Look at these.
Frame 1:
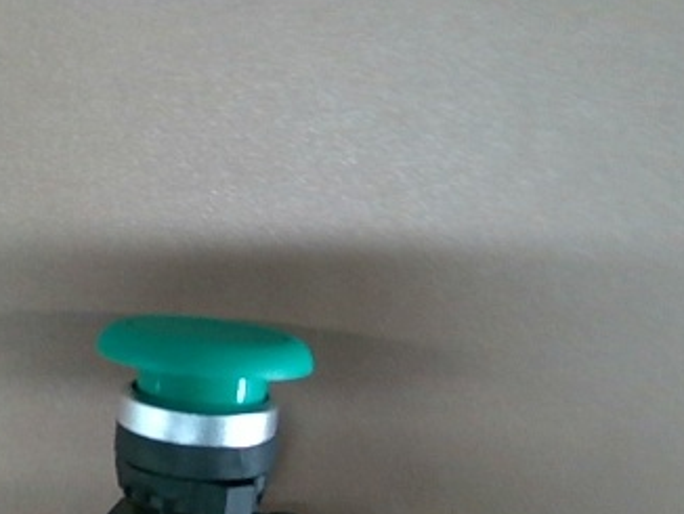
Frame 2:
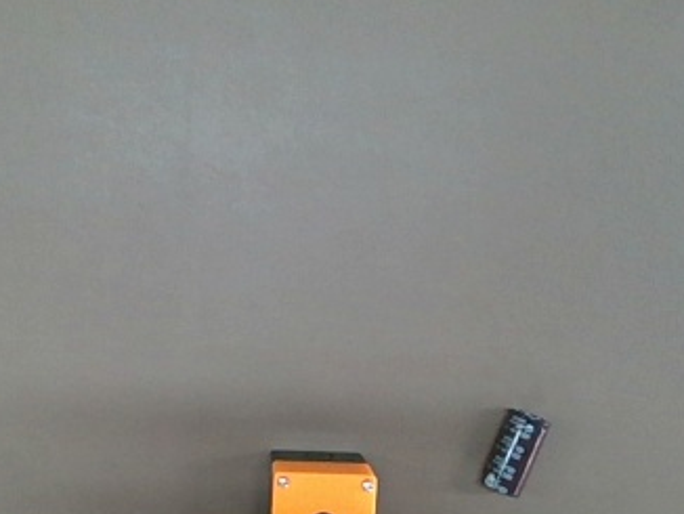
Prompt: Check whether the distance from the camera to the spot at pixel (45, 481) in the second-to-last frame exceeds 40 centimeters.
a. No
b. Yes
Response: a. No

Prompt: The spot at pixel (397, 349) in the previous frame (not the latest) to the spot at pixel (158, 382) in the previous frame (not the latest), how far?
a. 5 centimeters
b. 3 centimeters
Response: a. 5 centimeters

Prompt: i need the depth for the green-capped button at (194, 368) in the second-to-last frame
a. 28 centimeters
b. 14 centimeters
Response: b. 14 centimeters

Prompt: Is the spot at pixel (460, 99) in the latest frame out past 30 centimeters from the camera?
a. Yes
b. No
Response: a. Yes

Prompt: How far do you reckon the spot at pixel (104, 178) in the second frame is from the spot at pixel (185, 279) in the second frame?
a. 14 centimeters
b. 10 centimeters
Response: b. 10 centimeters

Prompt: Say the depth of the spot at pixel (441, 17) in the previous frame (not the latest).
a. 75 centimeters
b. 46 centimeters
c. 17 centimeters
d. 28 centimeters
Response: c. 17 centimeters

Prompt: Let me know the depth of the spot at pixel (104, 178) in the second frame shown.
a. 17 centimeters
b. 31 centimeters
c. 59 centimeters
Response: c. 59 centimeters

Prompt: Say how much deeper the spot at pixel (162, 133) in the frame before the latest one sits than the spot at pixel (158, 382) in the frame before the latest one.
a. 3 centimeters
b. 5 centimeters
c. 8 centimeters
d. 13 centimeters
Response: a. 3 centimeters

